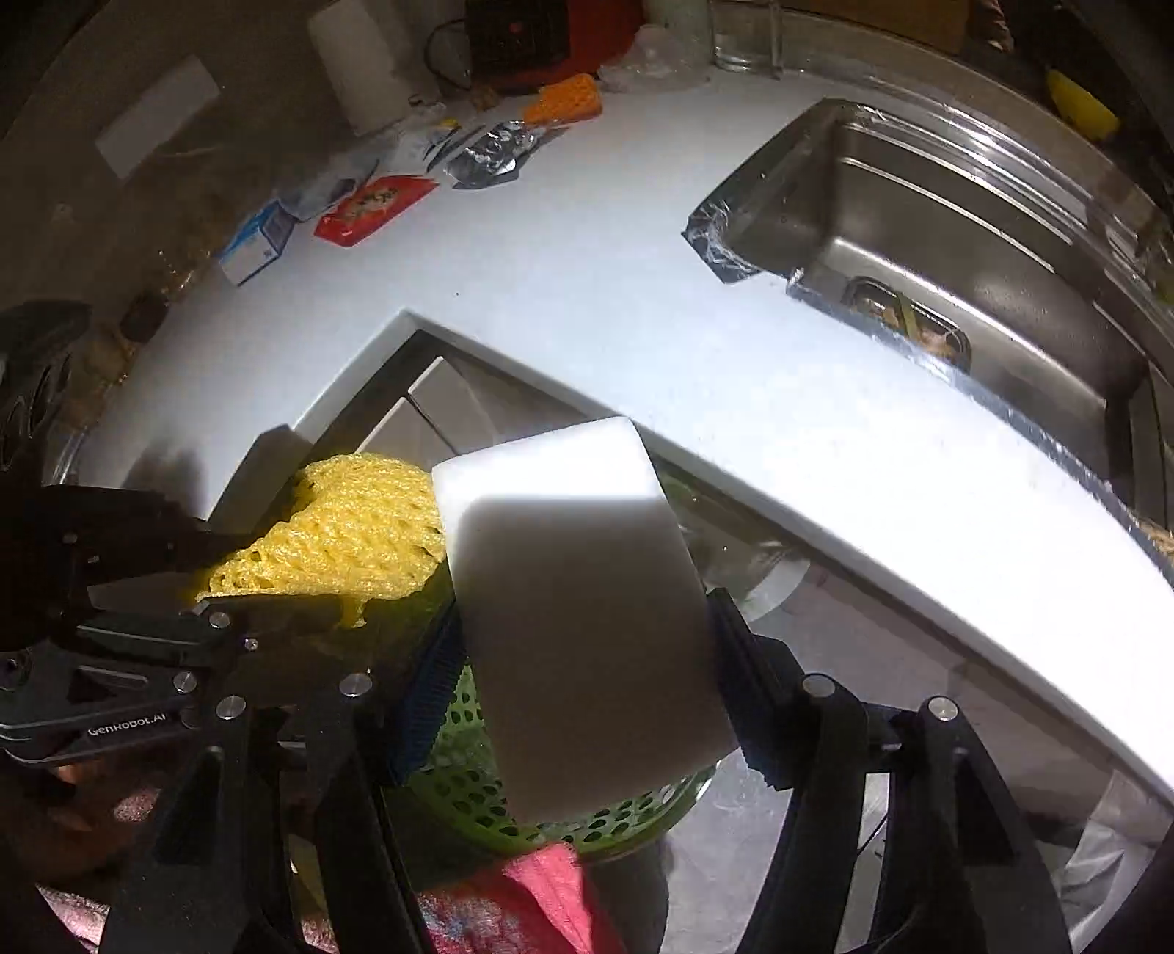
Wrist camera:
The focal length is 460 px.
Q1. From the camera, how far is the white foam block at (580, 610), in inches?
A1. about 4.1 in

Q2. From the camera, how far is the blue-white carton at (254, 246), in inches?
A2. about 12.1 in

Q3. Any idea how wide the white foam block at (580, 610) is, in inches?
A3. about 2.3 in

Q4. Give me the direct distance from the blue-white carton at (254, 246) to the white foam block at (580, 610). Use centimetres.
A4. about 46.0 cm

